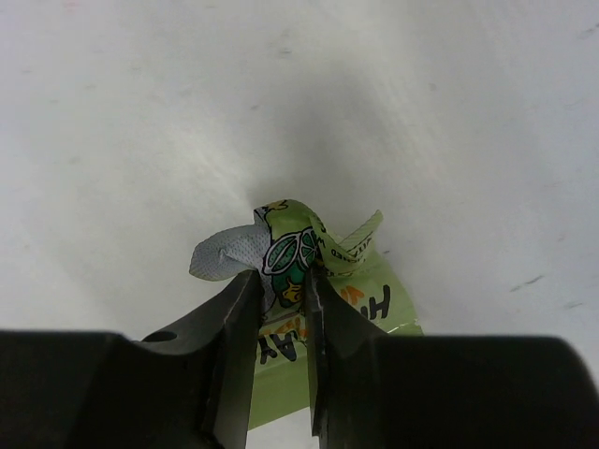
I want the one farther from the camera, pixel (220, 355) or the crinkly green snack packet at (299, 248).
crinkly green snack packet at (299, 248)
